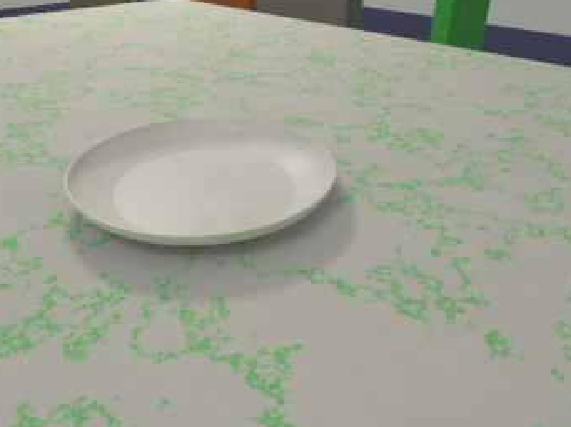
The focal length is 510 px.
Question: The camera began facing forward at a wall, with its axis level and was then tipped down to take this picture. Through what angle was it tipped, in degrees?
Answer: 31

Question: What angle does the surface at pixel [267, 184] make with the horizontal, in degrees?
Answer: 0

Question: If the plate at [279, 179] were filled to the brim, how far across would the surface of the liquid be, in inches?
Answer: 7

